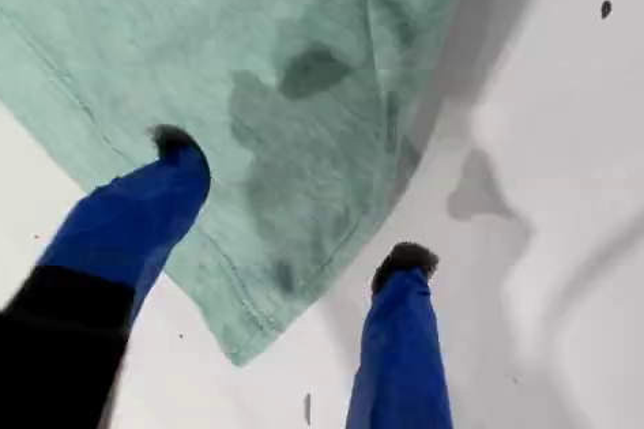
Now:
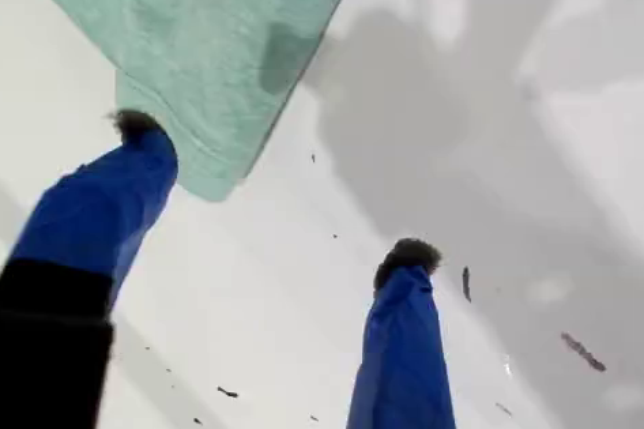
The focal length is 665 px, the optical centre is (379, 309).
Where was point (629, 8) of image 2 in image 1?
[458, 230]
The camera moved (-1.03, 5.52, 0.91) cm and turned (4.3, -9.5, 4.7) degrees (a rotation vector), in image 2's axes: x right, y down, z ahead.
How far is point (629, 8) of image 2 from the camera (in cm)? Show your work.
Match in image 1: (458, 230)
Lens distortion: small
Without the rotation = (458, 230) rotated by (-4.3, 9.5, -4.7) degrees = (567, 268)
Parallax in y = 268 - 8 = 260 px
Pixels from centre = 268 - 309 = -41 px
Depth = (focal length · move down - pixels from centre · move ahead) / parallax = (665 · 5.52 - (-41) · 0.91) / 260 = (3670.8 - (-37.31)) / 260 = 3708.11 / 260 = 14.3 cm
